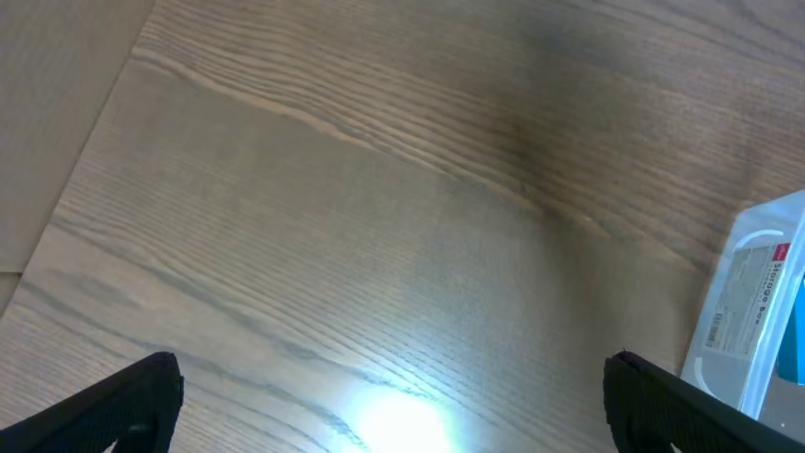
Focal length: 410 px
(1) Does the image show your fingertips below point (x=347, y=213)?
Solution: yes
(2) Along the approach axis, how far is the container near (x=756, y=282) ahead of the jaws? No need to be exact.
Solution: 17 cm
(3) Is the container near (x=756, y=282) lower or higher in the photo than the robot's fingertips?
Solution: higher
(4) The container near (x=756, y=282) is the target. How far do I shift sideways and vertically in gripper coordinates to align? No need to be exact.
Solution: right by 25 cm, down by 9 cm
